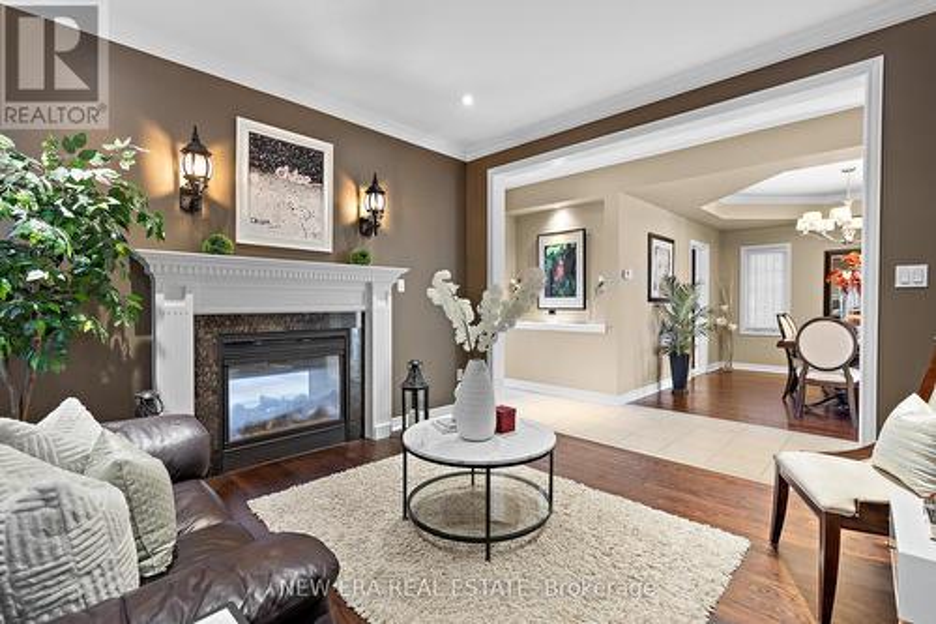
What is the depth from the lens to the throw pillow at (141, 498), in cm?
118.8
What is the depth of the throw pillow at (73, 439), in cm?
134.2
